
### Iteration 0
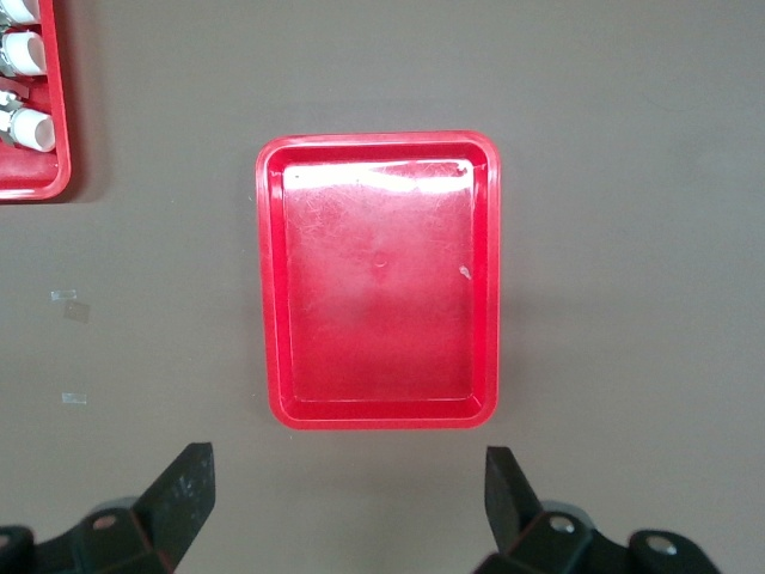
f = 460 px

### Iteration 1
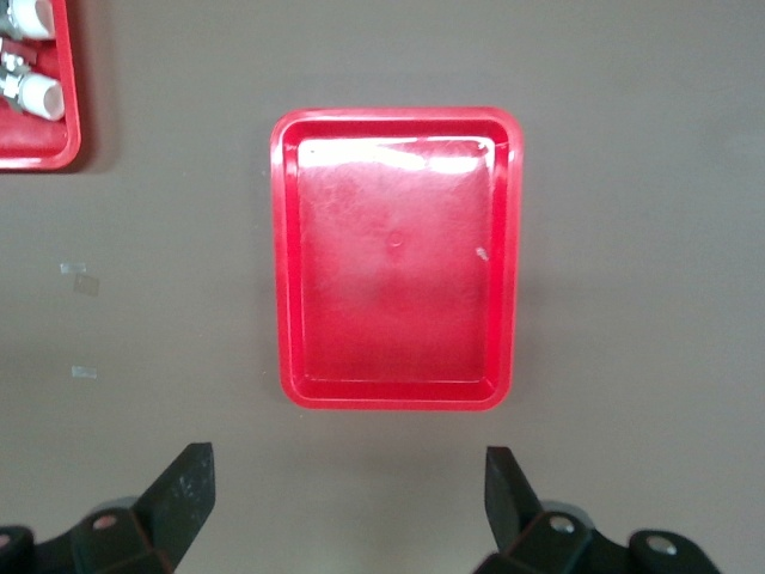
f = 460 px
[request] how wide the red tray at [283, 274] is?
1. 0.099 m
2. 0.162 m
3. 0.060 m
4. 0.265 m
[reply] 4. 0.265 m
